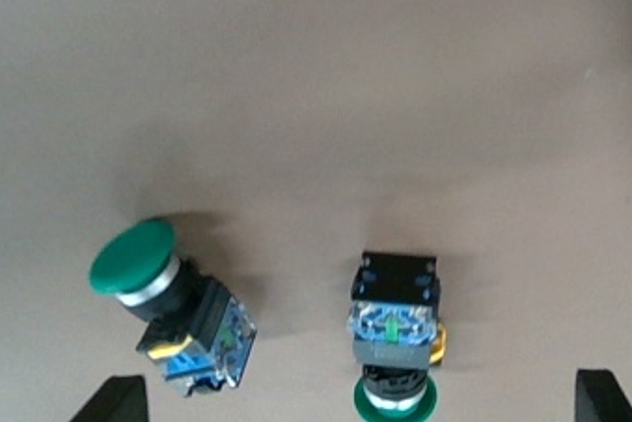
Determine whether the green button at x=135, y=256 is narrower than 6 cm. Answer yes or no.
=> yes
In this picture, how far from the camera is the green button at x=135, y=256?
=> roughly 29.8 cm
